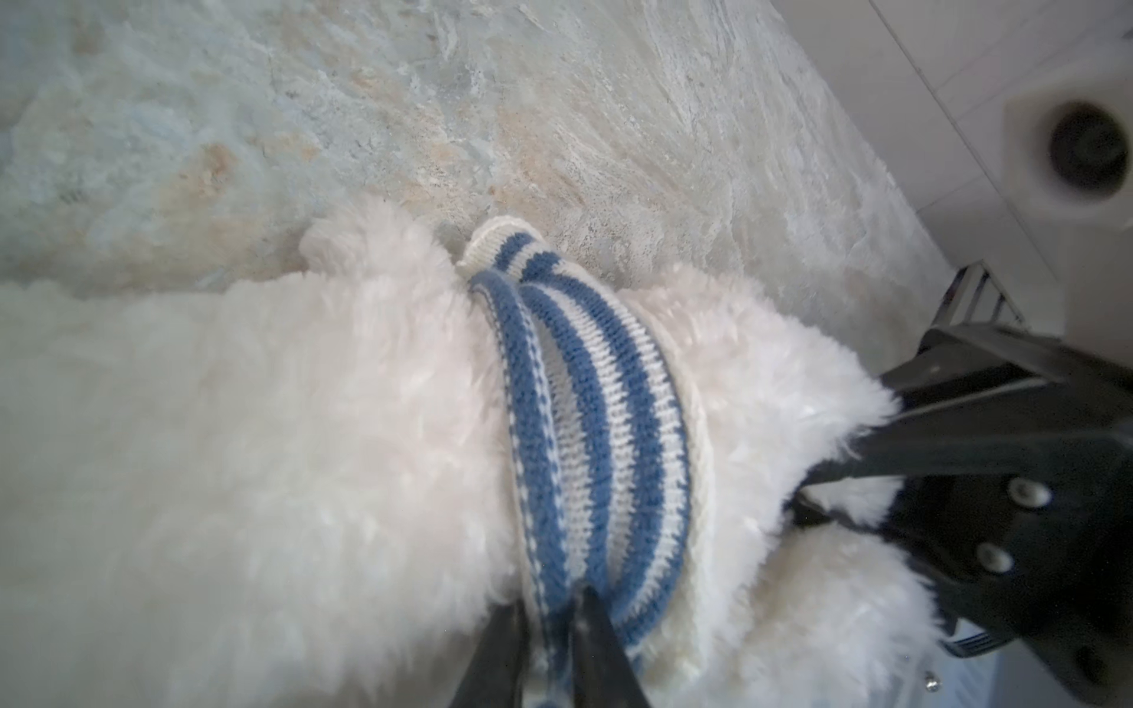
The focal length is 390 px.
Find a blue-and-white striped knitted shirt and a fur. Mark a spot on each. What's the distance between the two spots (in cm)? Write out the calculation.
Blue-and-white striped knitted shirt: pixel (599, 441), depth ≈ 8.5 cm
Fur: pixel (257, 510), depth ≈ 6.8 cm
Difference across the image ≈ 6.1 cm
Depth difference = 8.5 − 6.8 = 1.7 cm
Distance = √(difference across the image² + depth difference²) = √(6.1² + 1.7²) = 6.3 cm
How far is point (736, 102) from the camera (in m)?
0.335
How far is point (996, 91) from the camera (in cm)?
38.9
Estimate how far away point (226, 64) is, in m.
0.171
